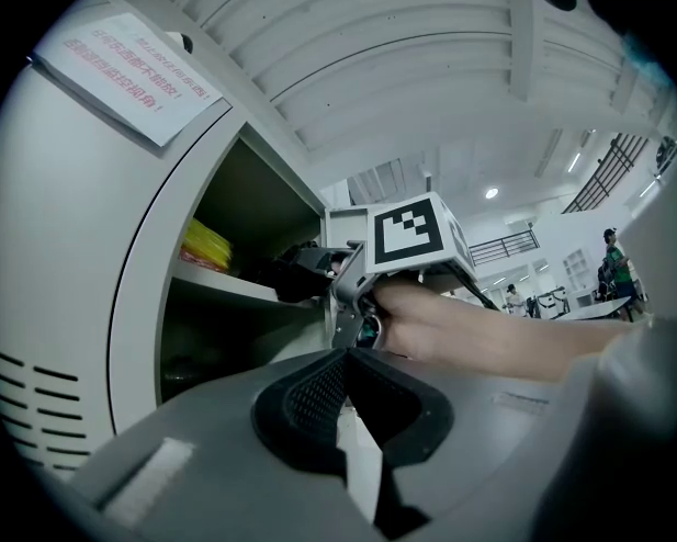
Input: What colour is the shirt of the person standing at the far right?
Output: Green.
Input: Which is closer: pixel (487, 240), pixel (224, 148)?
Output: Pixel (224, 148) is nearer the lens.
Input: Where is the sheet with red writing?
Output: On the grey cabinet door.
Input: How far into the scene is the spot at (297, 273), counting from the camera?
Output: Looks like 243 millimetres.
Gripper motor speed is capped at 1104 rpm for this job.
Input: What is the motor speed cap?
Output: The gripper motor speed is capped at 1104 rpm.
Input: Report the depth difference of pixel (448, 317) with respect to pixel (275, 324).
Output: Something like -264 millimetres.
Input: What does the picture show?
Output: A fisheye view over a gripper shows a bare arm and a device with a black-and-white marker reaching into an open cabinet in a large white room.
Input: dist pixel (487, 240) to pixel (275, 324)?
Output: Around 6614 millimetres.
